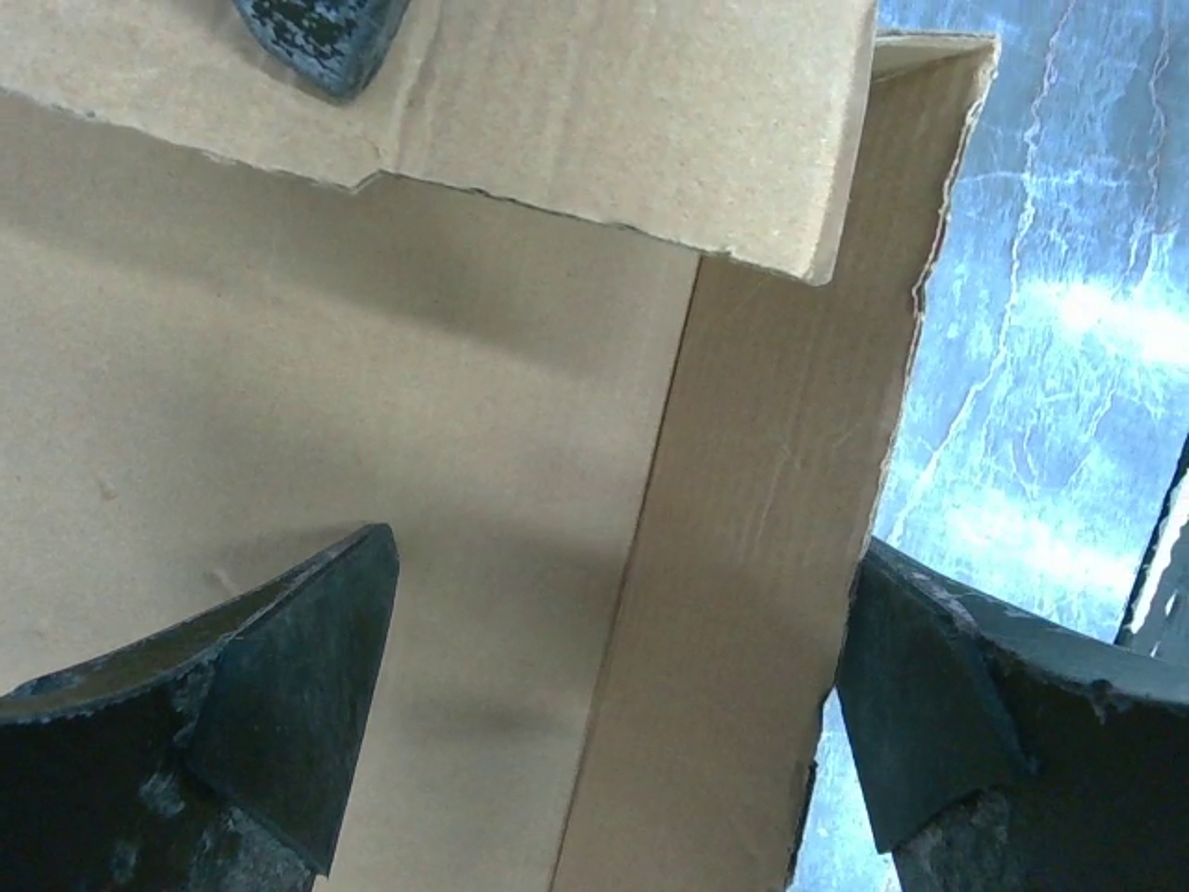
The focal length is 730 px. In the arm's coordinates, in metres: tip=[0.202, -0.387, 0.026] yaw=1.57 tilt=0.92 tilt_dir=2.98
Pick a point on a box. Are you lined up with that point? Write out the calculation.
Box: at (493, 307)
Spot straight below the gripper: (584, 532)
Gap right in the image ≈ -0.020 m
Gap up in the image ≈ 0.049 m
Image right, in the arm's axes = (cos(yaw), sin(yaw)) = (cos(1.57), sin(1.57)) = (0.001, 1.000)
Image up, in the arm's axes = (-sin(yaw), cos(yaw)) = (-1.000, 0.001)
Move = gap right × image right + gap up × image up = -0.020 × (0.001, 1.000) + 0.049 × (-1.000, 0.001) = (-0.049, -0.020) m
New position = tip + move = (0.202, -0.387) + (-0.049, -0.020) = (0.153, -0.407) m
Length of the move = √((-0.049)² + (-0.020)²) = 0.053 m
Lined up (within 0.02 m)? 0.053 ≥ 0.02, so no
